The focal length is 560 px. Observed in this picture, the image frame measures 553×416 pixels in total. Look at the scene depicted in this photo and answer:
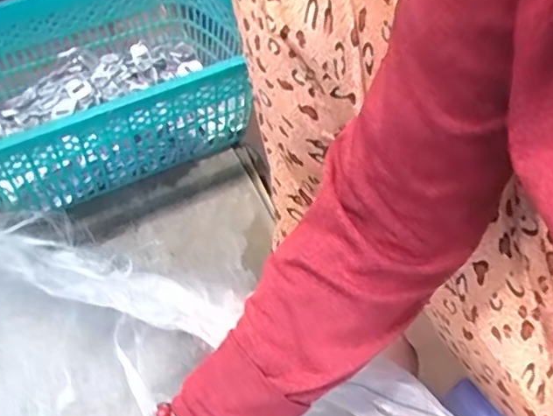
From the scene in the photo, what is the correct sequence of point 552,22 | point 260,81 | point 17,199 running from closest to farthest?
1. point 552,22
2. point 260,81
3. point 17,199

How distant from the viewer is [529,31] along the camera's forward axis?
207 mm

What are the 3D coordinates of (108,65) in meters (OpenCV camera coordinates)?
(-0.259, -0.220, 0.855)

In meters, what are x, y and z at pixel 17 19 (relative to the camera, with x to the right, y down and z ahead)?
(-0.371, -0.270, 0.787)

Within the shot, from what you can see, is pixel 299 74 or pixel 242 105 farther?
pixel 242 105

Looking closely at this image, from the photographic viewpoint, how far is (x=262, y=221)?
723mm

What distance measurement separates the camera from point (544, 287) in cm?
33.9

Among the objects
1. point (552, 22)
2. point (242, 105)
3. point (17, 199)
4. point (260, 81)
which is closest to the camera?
point (552, 22)

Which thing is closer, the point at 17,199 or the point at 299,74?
the point at 299,74

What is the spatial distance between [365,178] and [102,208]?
0.498 meters

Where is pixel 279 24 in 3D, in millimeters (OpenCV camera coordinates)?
(2, -123, 380)

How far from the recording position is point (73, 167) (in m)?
0.676

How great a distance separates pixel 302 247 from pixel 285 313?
42mm

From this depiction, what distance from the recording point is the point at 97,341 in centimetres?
59.8

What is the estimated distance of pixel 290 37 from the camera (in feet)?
1.247

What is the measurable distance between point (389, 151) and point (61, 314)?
1.483ft

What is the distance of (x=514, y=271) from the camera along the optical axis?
0.379 metres

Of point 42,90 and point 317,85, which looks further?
point 42,90

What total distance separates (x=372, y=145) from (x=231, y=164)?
495 mm

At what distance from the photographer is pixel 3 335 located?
59.7cm

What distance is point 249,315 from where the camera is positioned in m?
0.357

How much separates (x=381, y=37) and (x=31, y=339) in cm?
47.6
